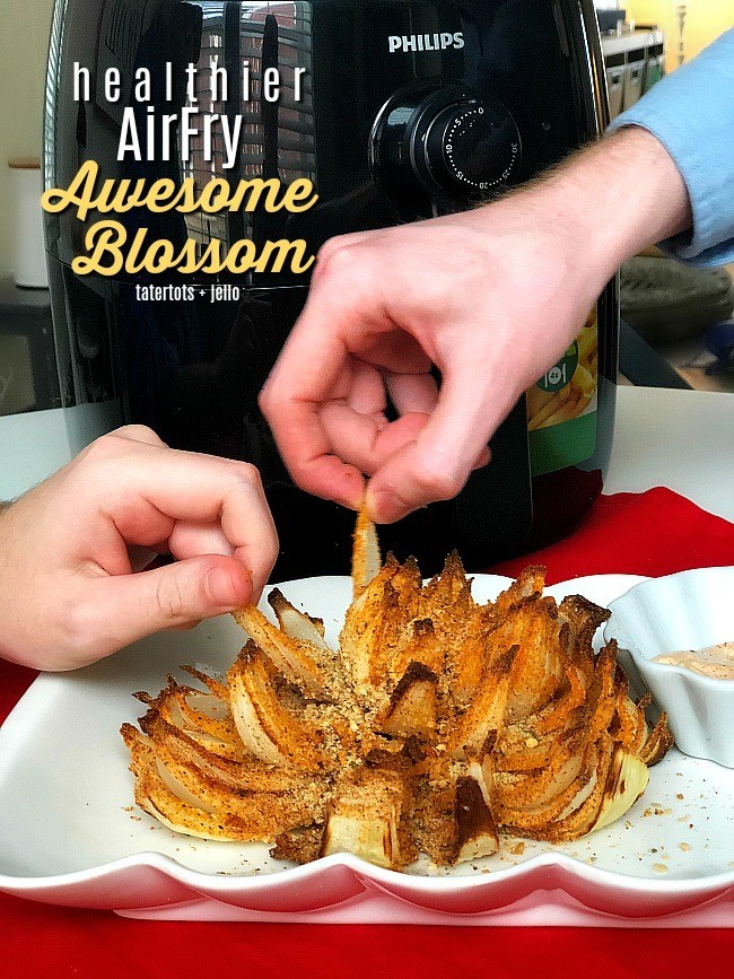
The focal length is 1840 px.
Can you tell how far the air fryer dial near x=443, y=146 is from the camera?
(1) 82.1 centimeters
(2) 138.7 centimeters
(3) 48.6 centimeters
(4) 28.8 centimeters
1

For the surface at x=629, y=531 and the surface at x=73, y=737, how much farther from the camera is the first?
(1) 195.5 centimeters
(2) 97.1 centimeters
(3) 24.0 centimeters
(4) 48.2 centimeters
3

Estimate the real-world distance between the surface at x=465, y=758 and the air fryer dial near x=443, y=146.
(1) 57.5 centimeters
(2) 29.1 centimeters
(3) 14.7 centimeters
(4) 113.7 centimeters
2

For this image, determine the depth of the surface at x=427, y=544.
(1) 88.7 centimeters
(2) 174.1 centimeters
1

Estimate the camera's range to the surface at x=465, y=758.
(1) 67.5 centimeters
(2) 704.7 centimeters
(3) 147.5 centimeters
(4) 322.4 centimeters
1

